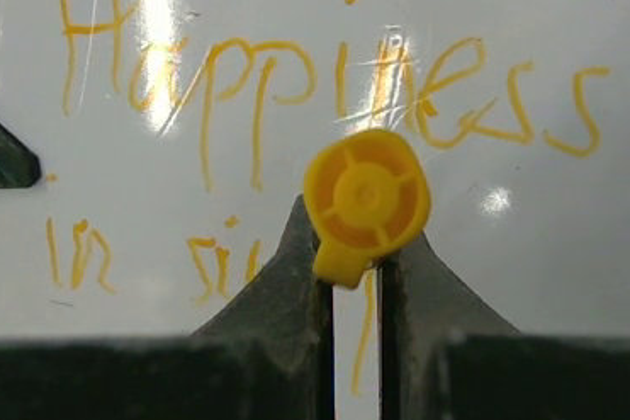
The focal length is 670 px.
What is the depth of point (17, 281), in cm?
28.4
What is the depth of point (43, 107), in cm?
26.2
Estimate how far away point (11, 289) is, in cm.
28.6
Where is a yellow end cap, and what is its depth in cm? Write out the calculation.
Position in the image: (365, 187)
Endpoints: (310, 214), (429, 200)
Size in pixels = √((429 − 310)² + (214 − 200)²) = 120 px
Real size ≈ 1.5 cm
Depth = focal length × real size ÷ size in pixels = 670 × 1.5 ÷ 120 = 8.4 cm
